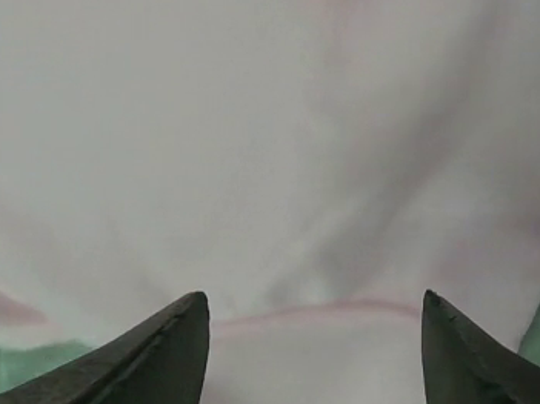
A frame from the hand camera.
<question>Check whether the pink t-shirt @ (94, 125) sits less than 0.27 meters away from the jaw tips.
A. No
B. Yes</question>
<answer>B</answer>
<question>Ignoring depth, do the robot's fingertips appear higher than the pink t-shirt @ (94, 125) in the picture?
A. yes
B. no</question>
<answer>B</answer>
